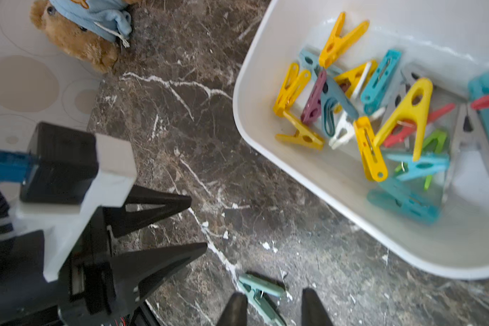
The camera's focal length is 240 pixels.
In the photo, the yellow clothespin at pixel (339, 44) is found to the right of the gripper.
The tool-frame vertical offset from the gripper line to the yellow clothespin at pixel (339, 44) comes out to 83 mm up.
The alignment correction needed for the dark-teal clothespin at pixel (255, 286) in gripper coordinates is 20 mm to the left and 149 mm down.
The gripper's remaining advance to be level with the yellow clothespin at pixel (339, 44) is 197 mm.
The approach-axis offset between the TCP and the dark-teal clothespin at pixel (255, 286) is 126 mm.
